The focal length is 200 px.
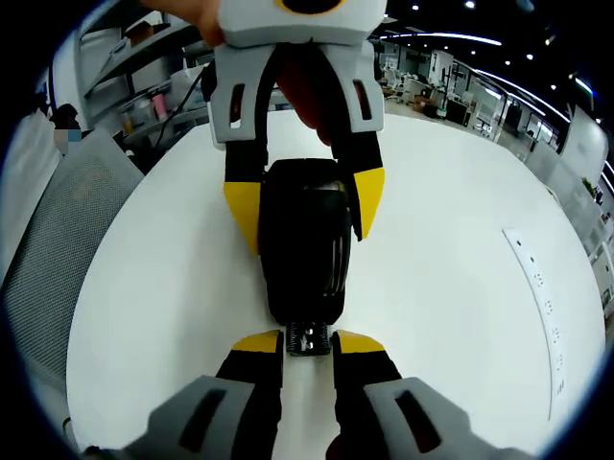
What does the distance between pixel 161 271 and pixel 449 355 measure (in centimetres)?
25.5

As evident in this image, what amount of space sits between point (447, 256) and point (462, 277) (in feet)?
0.087

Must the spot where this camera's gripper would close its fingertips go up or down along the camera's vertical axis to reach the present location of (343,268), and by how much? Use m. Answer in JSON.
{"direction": "up", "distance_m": 0.047}

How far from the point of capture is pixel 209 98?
8.3cm

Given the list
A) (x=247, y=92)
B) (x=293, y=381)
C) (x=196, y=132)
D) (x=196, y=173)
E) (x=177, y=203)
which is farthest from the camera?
(x=196, y=132)

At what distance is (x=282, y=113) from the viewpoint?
43.9 cm

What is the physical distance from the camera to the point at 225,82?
0.078 meters

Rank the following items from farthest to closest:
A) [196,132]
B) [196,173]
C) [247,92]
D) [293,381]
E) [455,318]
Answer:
[196,132] > [196,173] > [455,318] > [293,381] > [247,92]

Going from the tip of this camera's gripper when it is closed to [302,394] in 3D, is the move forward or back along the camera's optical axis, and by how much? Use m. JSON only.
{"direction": "back", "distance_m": 0.028}

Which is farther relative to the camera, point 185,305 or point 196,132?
point 196,132

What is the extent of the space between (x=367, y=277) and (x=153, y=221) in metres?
0.250

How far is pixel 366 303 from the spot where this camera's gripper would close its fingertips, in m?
0.041

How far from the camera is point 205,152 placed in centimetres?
30.8

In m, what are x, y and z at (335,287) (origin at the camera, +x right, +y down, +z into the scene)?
(0.011, 0.024, 0.093)

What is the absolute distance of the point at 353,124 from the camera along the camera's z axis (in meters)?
0.096

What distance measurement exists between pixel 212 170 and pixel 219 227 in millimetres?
129

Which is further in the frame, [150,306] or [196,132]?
[196,132]

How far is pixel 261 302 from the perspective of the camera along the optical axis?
0.457 ft

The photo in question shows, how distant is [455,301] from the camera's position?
133 millimetres

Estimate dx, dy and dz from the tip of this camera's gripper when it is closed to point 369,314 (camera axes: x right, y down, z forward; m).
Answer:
(0.038, -0.006, 0.007)

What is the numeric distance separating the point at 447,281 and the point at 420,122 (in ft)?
1.693

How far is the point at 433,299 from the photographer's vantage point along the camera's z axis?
0.448 ft

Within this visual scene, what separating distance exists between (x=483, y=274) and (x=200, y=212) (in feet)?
1.017

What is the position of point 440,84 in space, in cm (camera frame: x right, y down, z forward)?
(306.1, -357.3, 301.3)

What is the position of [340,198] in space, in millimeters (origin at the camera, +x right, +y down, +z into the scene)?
(13, -16, 88)

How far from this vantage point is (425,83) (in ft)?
10.306

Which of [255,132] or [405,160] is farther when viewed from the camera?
[405,160]
